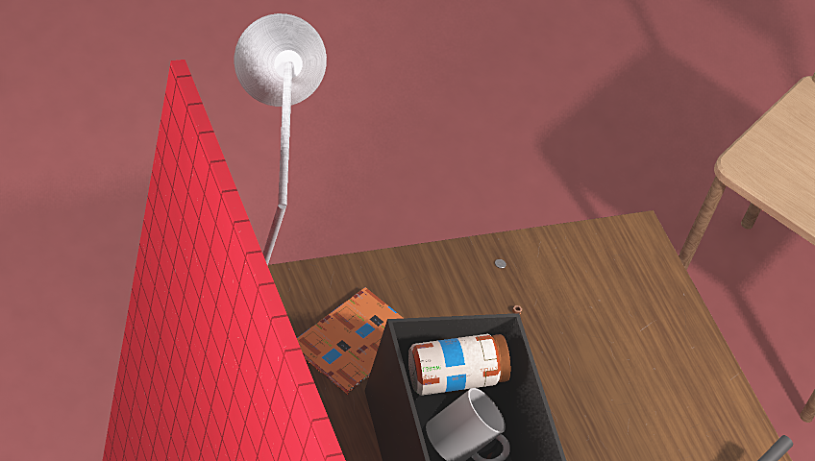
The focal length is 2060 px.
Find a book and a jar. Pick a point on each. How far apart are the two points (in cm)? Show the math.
Book: at (348, 339), depth: about 310.2 cm
Jar: at (458, 363), depth: about 288.1 cm
Difference across the image: about 16.2 cm
Depth difference = 310.2 - 288.1 = 22.1 cm
Total distance = sqrt(difference across the image^2 + depth difference^2) = sqrt(16.2^2 + 22.1^2) = 27.4 cm
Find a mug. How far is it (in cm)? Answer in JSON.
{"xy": [467, 427], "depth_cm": 288.8}
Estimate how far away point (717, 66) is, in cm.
500.2
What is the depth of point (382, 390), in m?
2.96
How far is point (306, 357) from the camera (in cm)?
307.2
